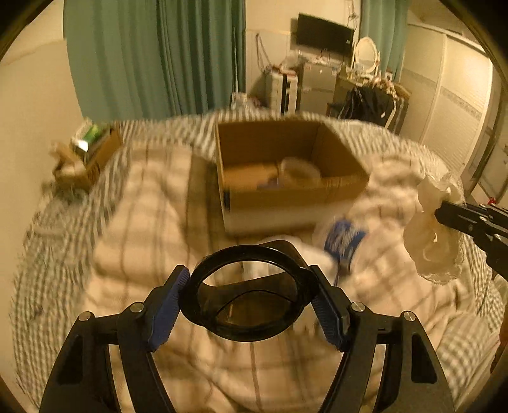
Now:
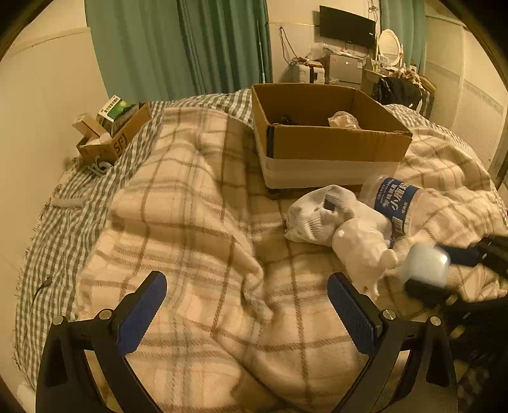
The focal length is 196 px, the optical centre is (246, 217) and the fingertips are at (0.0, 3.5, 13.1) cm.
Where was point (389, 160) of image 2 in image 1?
[345, 199]
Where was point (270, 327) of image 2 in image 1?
[230, 354]
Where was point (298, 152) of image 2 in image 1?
[252, 208]
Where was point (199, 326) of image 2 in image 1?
[176, 353]
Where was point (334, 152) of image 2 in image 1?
[286, 205]
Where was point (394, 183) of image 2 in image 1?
[344, 226]
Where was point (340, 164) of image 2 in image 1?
[294, 209]
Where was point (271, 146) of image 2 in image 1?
[228, 204]
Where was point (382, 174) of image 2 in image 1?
[336, 214]
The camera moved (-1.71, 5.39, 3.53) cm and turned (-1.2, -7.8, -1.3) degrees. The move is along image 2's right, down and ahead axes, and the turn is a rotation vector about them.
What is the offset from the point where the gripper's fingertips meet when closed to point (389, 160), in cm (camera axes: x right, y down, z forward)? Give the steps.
Match in image 1: (345, 199)
Lens distortion: too large to triangulate
Depth by eye ≈ 21.2 cm
Right of the camera ≈ 20.1 cm
Down from the camera ≈ -8.0 cm
From the fingertips = (right, down, depth) - fingertips = (20.1, -8.0, 21.2) - (0.0, 3.5, 13.1) = (20.1, -11.5, 8.1) cm
Between the fingers? no
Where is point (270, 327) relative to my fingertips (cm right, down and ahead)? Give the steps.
Match in image 1: (230, 354)
Lens distortion: too large to triangulate
Depth by eye ≈ 15.0 cm
Right of the camera ≈ 2.1 cm
Down from the camera ≈ 9.6 cm
From the fingertips = (right, down, depth) - fingertips = (2.1, 9.6, 15.0) - (0.0, 3.5, 13.1) = (2.1, 6.1, 1.9) cm
Between the fingers? no
